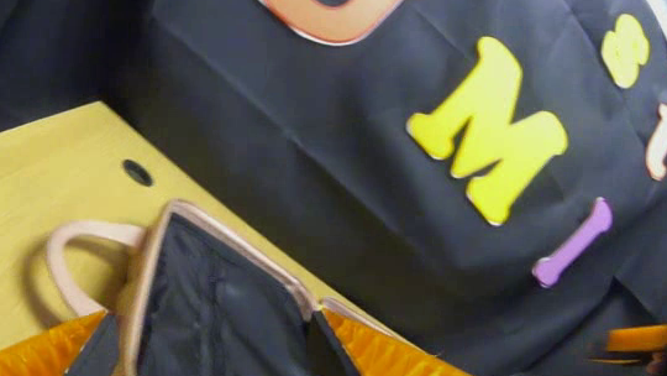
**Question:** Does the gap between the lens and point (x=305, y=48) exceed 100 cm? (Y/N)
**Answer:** N

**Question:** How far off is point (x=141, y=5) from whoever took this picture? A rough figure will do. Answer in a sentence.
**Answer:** Measured from the camera, point (x=141, y=5) is 50 cm away.

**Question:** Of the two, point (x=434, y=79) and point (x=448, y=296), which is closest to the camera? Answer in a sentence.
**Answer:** When point (x=434, y=79) and point (x=448, y=296) are compared by distance to the camera, the closer is point (x=434, y=79).

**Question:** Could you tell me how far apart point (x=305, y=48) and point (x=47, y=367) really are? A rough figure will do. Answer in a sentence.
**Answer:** The distance separating point (x=305, y=48) and point (x=47, y=367) is roughly 62 cm.

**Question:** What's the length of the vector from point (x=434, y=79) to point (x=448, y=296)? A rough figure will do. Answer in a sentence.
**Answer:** The straight-line distance between point (x=434, y=79) and point (x=448, y=296) is 54 cm.

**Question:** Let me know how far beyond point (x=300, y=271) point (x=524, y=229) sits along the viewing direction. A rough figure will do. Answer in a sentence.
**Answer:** Subtracting the depth of point (x=300, y=271) from that of point (x=524, y=229) gives 13 cm.

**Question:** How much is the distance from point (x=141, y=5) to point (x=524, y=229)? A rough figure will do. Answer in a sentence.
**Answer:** The real-world distance between point (x=141, y=5) and point (x=524, y=229) is approximately 93 cm.

